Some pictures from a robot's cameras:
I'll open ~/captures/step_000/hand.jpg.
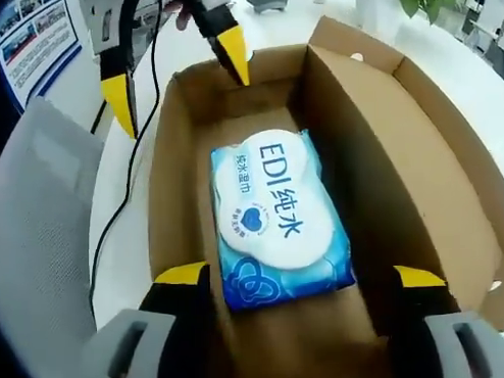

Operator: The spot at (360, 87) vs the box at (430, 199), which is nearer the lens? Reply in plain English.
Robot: In the comparison between the spot at (360, 87) and the box at (430, 199), the closer to the camera is the box at (430, 199).
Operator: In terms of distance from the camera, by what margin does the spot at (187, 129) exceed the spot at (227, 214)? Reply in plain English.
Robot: The difference in camera distance, the spot at (187, 129) minus the spot at (227, 214), is 88 mm.
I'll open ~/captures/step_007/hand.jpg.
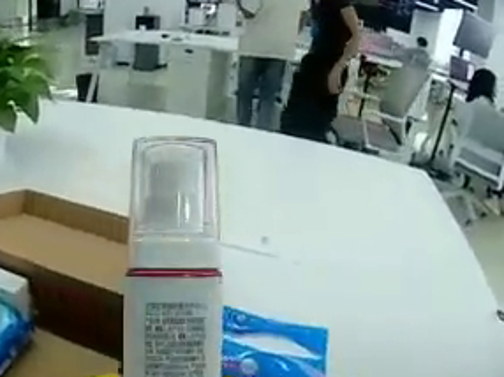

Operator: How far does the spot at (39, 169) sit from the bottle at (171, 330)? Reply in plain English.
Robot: The estimated distance from the spot at (39, 169) to the bottle at (171, 330) is 768 mm.
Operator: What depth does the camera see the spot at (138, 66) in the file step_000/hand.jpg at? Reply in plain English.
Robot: From the lens, the spot at (138, 66) in the file step_000/hand.jpg is about 415 mm away.
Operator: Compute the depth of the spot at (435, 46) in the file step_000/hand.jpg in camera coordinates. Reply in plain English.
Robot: The distance from the camera to the spot at (435, 46) in the file step_000/hand.jpg is 361 mm.
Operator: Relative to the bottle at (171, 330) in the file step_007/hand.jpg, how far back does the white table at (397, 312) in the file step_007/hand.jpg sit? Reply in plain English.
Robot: The white table at (397, 312) in the file step_007/hand.jpg is farther from the camera than the bottle at (171, 330) in the file step_007/hand.jpg by 437 mm.
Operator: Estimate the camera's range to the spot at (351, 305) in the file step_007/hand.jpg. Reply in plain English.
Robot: The distance from the camera to the spot at (351, 305) in the file step_007/hand.jpg comes out to 528 mm.
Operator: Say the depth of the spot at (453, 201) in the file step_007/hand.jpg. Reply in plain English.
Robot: Along the camera's viewing axis, the spot at (453, 201) in the file step_007/hand.jpg is 2893 mm out.
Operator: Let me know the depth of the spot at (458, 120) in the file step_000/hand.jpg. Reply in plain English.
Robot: The spot at (458, 120) in the file step_000/hand.jpg sits 145 mm from the camera.
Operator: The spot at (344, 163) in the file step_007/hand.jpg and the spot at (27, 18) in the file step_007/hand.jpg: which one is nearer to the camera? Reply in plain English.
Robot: From the camera's viewpoint, the closer of the spot at (344, 163) in the file step_007/hand.jpg and the spot at (27, 18) in the file step_007/hand.jpg is the spot at (344, 163) in the file step_007/hand.jpg.
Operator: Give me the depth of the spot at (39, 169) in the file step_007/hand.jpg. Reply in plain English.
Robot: The spot at (39, 169) in the file step_007/hand.jpg lies at roughly 717 mm from the camera.
